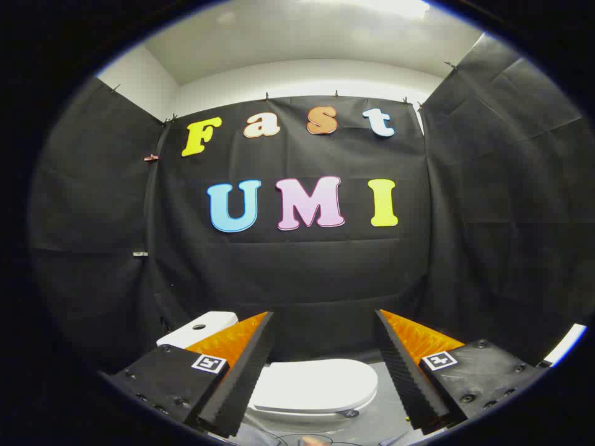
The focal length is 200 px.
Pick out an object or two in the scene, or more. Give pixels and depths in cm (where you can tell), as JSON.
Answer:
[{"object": "grey floor", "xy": [379, 418]}, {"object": "white tank", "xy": [196, 328], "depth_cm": 49.9}, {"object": "toilet lid", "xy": [315, 384]}]

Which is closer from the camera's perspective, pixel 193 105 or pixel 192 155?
pixel 192 155

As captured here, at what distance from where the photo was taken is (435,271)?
0.90 m

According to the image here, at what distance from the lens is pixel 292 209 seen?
1.05 m

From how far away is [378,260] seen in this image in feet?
3.23

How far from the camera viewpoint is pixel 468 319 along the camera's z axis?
60.0 cm

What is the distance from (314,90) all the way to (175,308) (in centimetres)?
203.4

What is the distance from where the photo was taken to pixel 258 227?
1036mm

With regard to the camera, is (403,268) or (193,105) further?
(193,105)

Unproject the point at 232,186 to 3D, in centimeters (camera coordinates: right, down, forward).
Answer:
(-37.4, -24.1, 110.9)

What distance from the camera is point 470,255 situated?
0.68 metres

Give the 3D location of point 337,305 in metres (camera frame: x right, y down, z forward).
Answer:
(0.198, 0.492, 0.966)

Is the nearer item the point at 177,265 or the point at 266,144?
the point at 177,265

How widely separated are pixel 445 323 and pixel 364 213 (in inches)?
33.57

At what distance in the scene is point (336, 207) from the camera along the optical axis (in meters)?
1.04

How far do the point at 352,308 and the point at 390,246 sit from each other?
0.43 meters

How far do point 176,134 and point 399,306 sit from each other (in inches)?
83.15

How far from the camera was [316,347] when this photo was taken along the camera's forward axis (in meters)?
0.95
